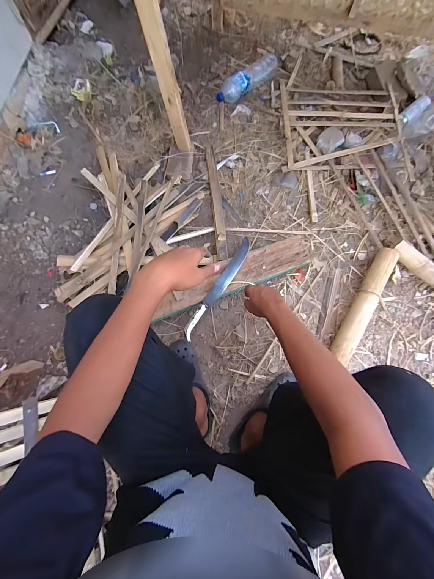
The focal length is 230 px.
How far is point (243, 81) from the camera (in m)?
0.985
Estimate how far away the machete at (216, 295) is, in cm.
76.6
